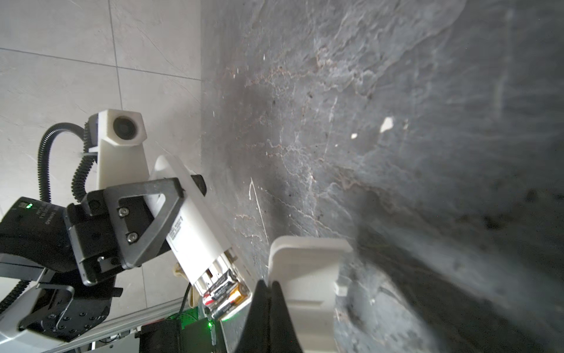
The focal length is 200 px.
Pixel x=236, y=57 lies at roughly 24.1 centimetres from the camera.
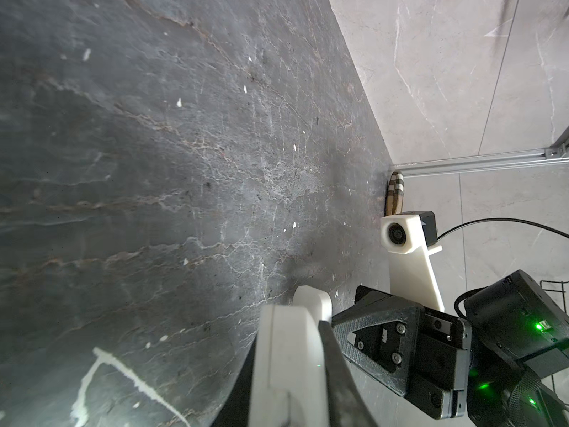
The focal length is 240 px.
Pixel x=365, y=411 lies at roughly 6.3 centimetres from the camera.
